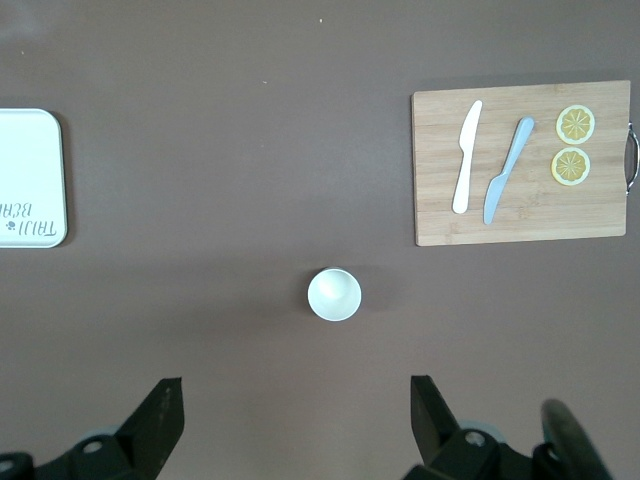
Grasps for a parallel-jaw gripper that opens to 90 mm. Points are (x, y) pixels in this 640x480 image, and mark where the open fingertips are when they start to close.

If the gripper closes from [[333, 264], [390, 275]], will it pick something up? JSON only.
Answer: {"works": false, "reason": "slips"}

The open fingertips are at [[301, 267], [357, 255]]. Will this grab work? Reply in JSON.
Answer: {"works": false, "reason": "misses"}

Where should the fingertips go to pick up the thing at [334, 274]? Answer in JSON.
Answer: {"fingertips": [[305, 291], [363, 288]]}

